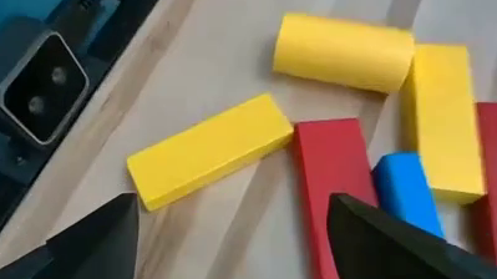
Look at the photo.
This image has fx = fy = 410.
The true length of the yellow block at pixel 199,155, not its pixel size, is 2.9 inches.
Straight-line distance, the small blue rectangular block at pixel 399,173 to the yellow block at pixel 199,155: 3.2 inches.
The yellow block at pixel 199,155 is roughly 1.1 inches across.
